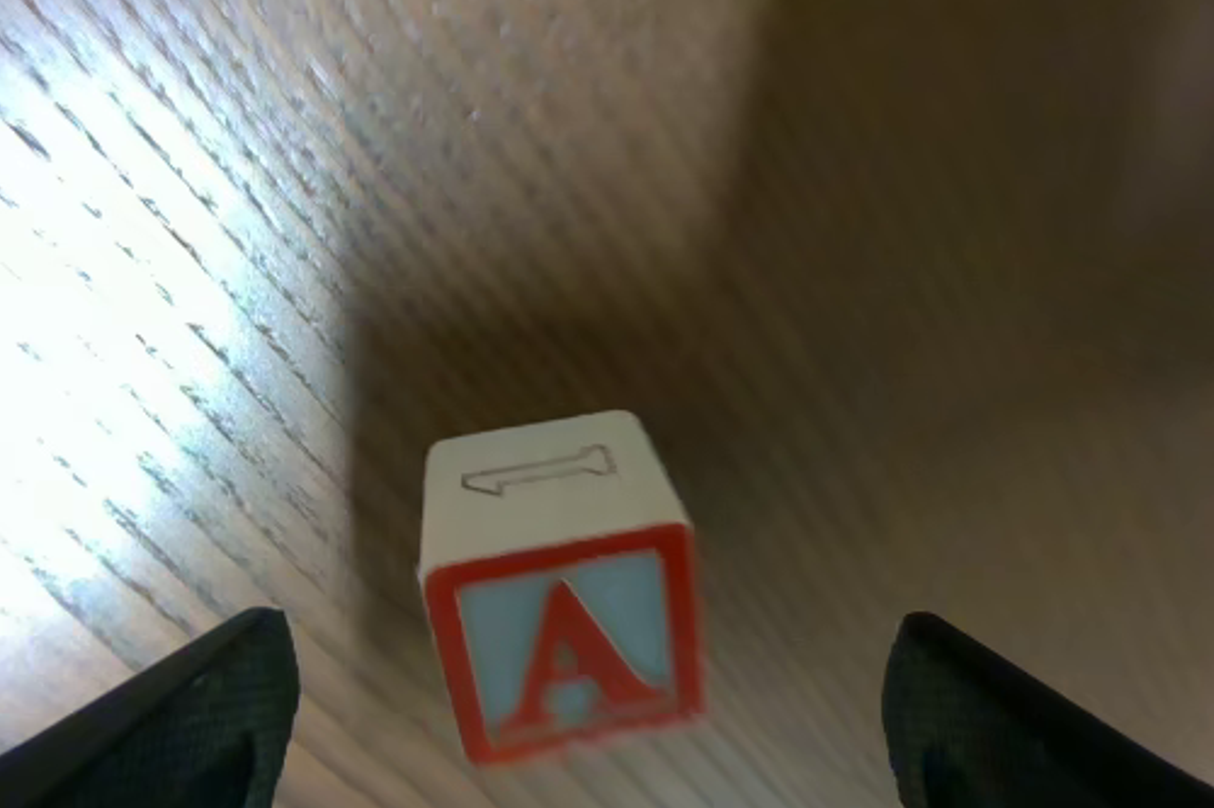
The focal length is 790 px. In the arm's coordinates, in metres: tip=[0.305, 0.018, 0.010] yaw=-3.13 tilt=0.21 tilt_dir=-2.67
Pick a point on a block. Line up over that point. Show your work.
Block: pixel (559, 590)
Going straight down, the gripper lands at: (577, 654)
Error right in the picture ≈ -0.003 m
Error up in the picture ≈ 0.013 m
Picture right, in the arm's axes = (cos(yaw), sin(yaw)) = (cos(-3.13), sin(-3.13)) = (-1.000, -0.012)
Picture up, in the arm's axes = (-sin(yaw), cos(yaw)) = (0.012, -1.000)
Move = error right * picture right + error up * picture up = -0.003 * (-1.000, -0.012) + 0.013 * (0.012, -1.000) = (0.003, -0.013) m
Target = tip + move = (0.305, 0.018) + (0.003, -0.013) = (0.308, 0.005) m
Distance to move = sqrt(0.003^2 + (-0.013)^2) = 0.013 m
Lined up already (within 0.02 m)? 0.013 < 0.02, so yes
